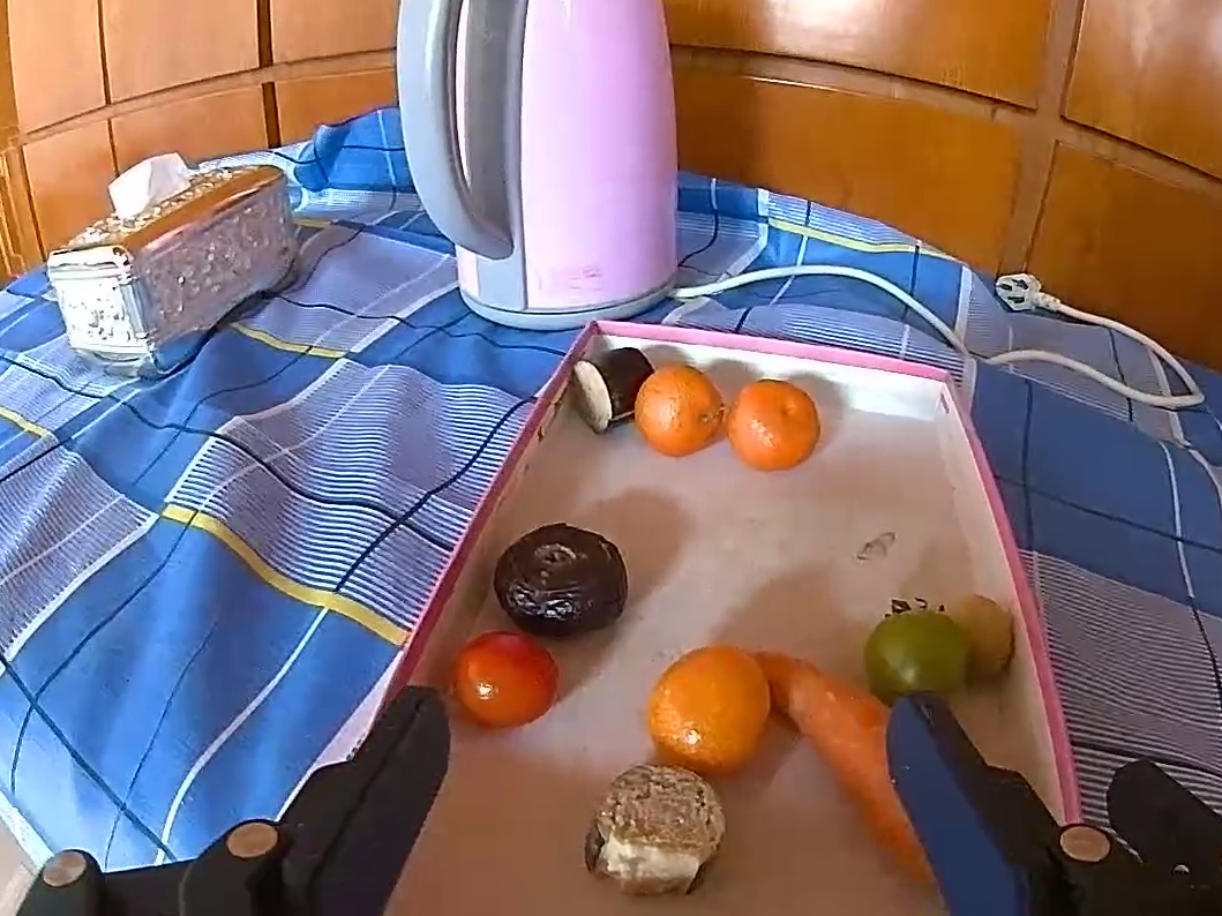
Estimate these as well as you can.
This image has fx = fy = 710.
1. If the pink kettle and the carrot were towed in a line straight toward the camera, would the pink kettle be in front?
no
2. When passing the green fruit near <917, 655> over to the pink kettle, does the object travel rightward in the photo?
no
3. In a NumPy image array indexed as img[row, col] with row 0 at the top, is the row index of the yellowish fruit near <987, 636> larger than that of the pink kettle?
yes
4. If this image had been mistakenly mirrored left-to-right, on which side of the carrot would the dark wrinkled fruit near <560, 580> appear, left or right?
right
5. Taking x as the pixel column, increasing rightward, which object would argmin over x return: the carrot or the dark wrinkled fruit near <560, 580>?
the dark wrinkled fruit
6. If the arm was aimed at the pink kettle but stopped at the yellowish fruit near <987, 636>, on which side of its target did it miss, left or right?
right
